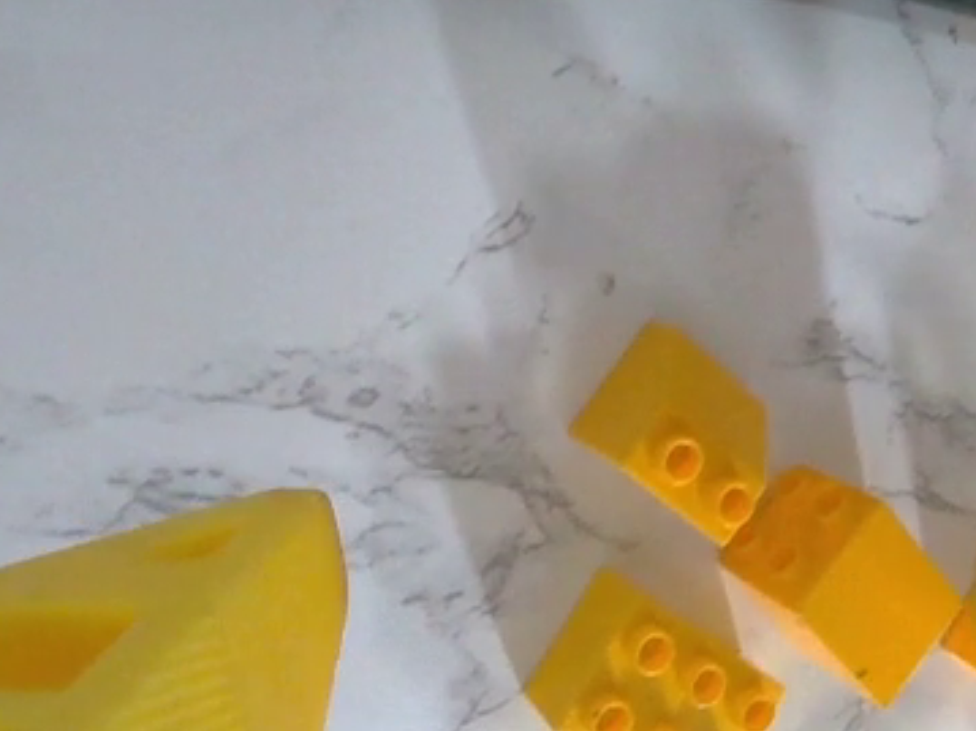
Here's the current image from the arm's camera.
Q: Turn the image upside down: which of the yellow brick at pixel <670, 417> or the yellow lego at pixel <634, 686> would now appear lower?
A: the yellow brick
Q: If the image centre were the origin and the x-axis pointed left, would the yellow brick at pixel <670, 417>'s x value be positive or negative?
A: negative
